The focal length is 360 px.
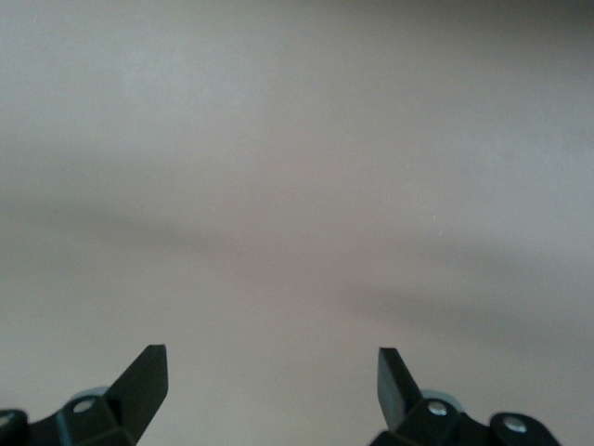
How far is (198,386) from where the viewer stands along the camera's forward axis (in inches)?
22.09

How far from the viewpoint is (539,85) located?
0.428 meters

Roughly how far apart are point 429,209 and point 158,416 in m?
0.533

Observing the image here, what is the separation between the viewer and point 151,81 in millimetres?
476

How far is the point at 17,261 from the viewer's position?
1.807ft

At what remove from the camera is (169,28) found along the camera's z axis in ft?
1.508

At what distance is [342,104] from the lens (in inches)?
17.97

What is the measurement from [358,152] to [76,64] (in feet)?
1.309

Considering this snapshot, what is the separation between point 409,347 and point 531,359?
16.7cm

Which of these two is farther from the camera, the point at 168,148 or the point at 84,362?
the point at 84,362

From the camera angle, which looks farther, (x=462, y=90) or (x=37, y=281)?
(x=37, y=281)

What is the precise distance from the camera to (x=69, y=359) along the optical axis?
1.893 ft

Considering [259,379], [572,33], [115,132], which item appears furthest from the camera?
[259,379]

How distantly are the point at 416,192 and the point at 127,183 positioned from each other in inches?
15.69

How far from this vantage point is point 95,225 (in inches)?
20.68

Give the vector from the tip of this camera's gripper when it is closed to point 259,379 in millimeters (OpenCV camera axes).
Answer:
(-50, 177, 384)

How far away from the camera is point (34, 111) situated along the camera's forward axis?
50.0cm

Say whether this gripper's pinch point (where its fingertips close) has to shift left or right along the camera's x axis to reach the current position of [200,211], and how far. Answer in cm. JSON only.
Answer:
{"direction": "left", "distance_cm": 12.9}

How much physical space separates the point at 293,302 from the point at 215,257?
0.423ft

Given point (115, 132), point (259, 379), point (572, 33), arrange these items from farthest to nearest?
1. point (259, 379)
2. point (115, 132)
3. point (572, 33)

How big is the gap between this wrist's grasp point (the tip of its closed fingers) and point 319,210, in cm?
33.5

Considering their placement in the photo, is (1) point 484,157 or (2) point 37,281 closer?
(1) point 484,157

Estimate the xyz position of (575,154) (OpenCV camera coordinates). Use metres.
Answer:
(0.342, -0.086, 0.439)

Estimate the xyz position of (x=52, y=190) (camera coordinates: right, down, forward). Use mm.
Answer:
(-362, -49, 522)

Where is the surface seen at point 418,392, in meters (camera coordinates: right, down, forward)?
(0.039, 0.055, 0.116)

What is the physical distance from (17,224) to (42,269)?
0.253ft

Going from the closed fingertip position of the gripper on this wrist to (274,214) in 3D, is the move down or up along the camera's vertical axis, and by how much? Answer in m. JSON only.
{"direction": "up", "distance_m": 0.074}
